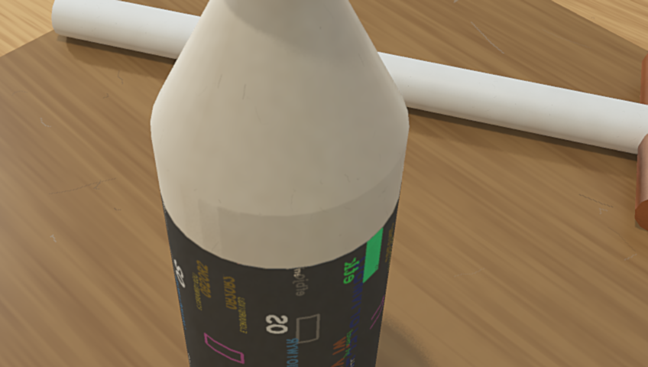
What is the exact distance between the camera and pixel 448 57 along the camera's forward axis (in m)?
0.492

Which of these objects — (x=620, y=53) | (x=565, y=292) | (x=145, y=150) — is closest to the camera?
(x=565, y=292)

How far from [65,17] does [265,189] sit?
1.009 feet

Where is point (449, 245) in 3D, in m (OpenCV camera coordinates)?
(0.058, 0.029, 0.402)

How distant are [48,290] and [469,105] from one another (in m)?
0.221

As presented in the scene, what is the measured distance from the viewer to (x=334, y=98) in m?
0.206

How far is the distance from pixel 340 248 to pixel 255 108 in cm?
4.8

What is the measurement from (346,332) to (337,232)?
0.053 meters

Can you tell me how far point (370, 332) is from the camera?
28.0 centimetres

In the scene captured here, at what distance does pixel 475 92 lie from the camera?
43.9cm

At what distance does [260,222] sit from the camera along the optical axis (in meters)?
0.215

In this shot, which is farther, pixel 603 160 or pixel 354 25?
pixel 603 160

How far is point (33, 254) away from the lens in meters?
0.392

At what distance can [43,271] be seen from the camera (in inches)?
15.18

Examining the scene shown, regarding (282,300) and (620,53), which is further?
(620,53)

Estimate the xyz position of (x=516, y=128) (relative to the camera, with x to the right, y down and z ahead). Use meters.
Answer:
(0.098, -0.028, 0.445)

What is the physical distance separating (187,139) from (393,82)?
0.190ft

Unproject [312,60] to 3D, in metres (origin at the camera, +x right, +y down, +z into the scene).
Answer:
(-0.003, -0.028, 0.200)

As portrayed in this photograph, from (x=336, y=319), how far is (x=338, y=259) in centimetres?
2.9

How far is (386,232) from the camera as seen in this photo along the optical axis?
24.5cm

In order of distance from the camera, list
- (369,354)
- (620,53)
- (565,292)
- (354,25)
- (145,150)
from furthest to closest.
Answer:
(620,53)
(145,150)
(565,292)
(369,354)
(354,25)

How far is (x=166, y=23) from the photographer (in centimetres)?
46.6

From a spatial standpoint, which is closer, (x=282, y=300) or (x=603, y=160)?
(x=282, y=300)
